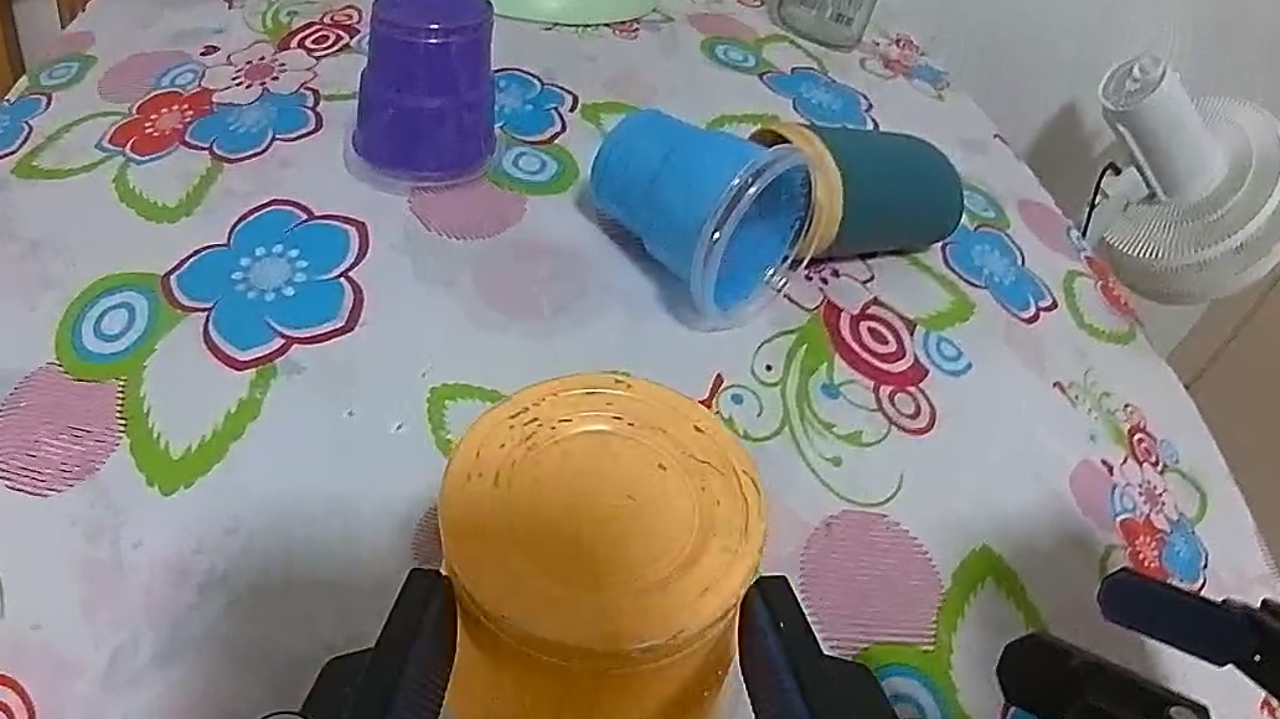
From the camera's view, which side of the white fan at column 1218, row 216 faces away from the blue cup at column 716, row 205, right or left, so a sideways reach there won't hit the blue cup? Answer: right
If the photo were rotated 90 degrees counterclockwise, would the blue cup appear below or above the white fan? Answer: below
Dragging both straight at the camera, does the white fan reach it after the blue cup? Answer: yes
If a depth image from this camera shows near things brighter, would the blue cup appear darker than the white fan? Answer: no
